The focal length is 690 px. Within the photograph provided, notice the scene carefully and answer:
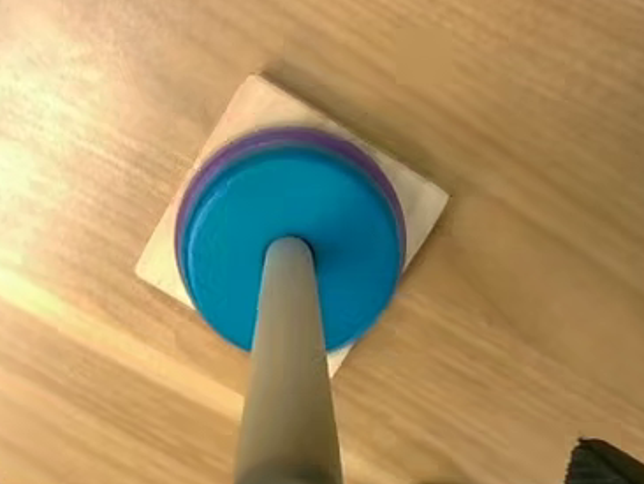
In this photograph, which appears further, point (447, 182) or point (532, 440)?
point (532, 440)

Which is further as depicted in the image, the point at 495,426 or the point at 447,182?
the point at 495,426

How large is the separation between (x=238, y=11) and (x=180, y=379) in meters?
0.145

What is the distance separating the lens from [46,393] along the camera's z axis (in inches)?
10.78

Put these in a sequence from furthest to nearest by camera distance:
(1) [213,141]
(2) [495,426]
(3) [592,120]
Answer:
(2) [495,426] > (3) [592,120] > (1) [213,141]

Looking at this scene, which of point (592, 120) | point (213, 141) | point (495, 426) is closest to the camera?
point (213, 141)

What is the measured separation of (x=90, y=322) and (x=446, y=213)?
0.478 ft

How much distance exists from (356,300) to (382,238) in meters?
0.021

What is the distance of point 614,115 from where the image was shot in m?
0.258

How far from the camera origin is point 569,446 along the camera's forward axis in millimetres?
288

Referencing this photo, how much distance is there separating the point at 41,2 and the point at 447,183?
0.540 ft

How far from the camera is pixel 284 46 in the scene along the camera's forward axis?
0.248m

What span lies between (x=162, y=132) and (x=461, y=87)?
0.367 feet

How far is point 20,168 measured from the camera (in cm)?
25.3

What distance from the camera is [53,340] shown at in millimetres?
269

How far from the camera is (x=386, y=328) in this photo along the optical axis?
0.273 meters

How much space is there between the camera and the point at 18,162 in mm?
253

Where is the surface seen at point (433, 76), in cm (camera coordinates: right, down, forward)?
(4.1, -6.1, 25.2)

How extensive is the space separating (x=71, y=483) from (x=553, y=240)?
0.220m

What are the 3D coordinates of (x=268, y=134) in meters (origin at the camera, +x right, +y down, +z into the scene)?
(-0.018, -0.035, 0.224)

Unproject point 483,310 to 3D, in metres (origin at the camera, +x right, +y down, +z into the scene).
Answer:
(0.063, 0.027, 0.273)

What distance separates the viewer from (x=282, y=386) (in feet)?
0.338
